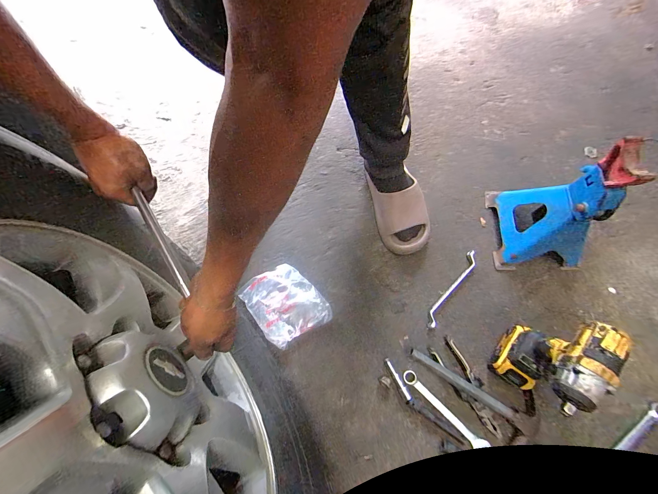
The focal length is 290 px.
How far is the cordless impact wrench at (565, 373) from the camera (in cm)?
52.1
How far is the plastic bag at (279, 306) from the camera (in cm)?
67.8
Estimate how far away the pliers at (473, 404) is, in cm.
60.3
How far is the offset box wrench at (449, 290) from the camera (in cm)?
66.5
